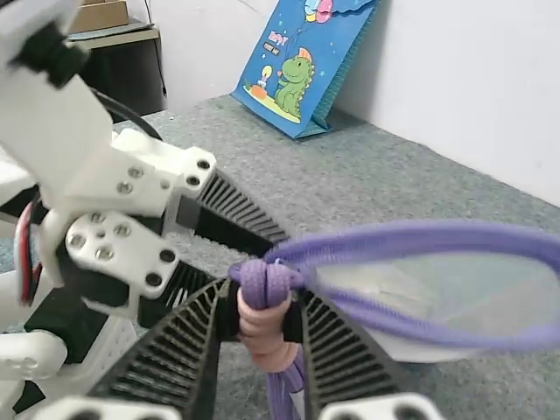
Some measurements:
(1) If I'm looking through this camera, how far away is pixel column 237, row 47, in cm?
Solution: The depth is 89.4 cm.
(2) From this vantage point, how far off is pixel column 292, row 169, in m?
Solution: 0.557 m, roughly.
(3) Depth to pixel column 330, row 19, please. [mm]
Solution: Maybe 606 mm.
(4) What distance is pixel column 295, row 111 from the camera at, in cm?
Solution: About 62.5 cm.
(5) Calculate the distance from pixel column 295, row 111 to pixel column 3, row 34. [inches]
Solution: That's roughly 21.5 in.
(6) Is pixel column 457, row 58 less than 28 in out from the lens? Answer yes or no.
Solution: Yes
